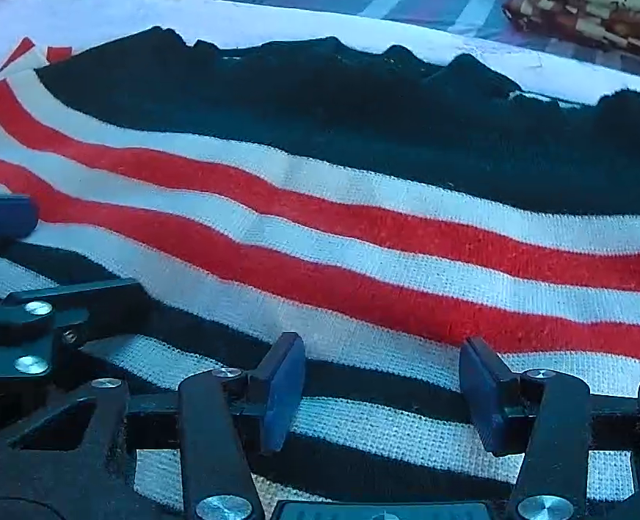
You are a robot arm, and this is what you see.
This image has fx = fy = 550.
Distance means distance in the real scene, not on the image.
Prompt: Next, the distance between pixel (132,65) and pixel (266,260).
Response: approx. 183 mm

Prompt: For the log: distance between pixel (547,181) and pixel (242,391)?
Response: approx. 162 mm

Prompt: From where this photo was taken, how far away is pixel (132,65)?
Response: approx. 292 mm

Prompt: When you look at this picture and think about how far things are from the camera, which would you say is nearer, pixel (200,282) or pixel (556,175)?
Response: pixel (200,282)

Prompt: distance from camera to pixel (547,181)?
Response: approx. 208 mm

Prompt: What's the camera's distance to pixel (266,260)?
Response: approx. 182 mm

Prompt: Pixel (242,391) vs pixel (197,221): is the first one farther from the camera? Write 1 for yes and 0 for no.
Response: 0

